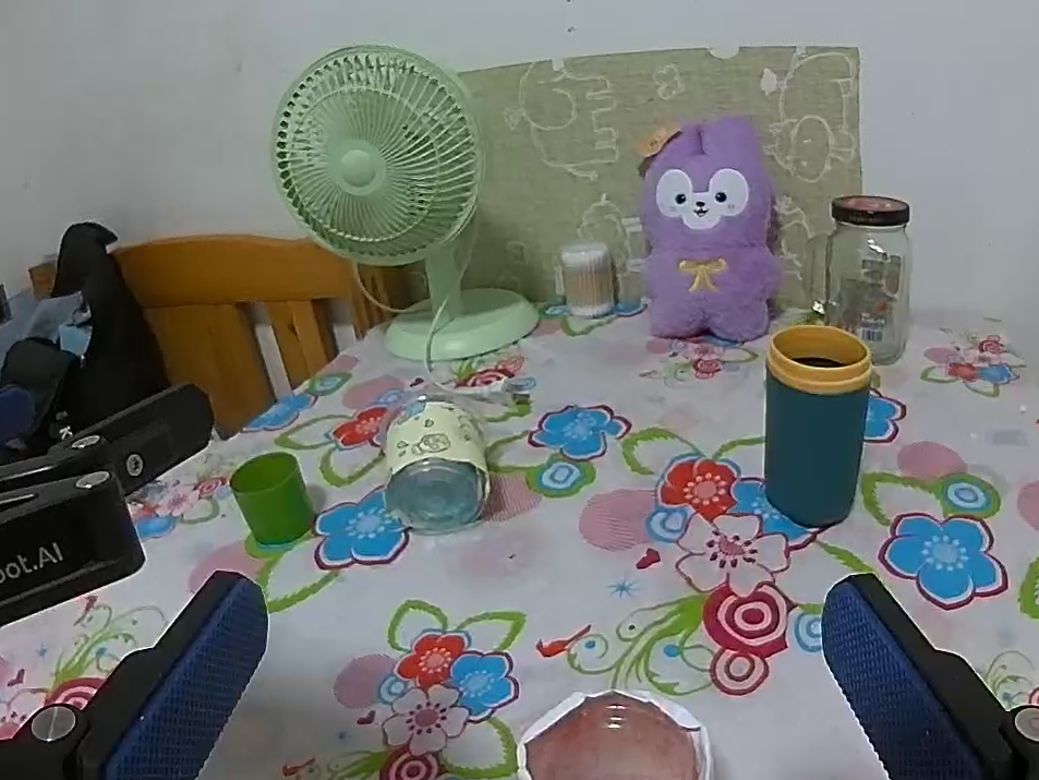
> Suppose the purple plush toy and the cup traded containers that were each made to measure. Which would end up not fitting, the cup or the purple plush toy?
The purple plush toy.
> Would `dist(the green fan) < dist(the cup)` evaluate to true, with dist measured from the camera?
No.
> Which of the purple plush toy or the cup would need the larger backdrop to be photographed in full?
The purple plush toy.
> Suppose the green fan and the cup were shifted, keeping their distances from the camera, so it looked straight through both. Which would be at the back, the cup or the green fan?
The green fan.
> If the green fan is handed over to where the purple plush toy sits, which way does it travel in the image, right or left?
Right.
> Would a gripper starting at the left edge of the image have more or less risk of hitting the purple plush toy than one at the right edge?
Less.
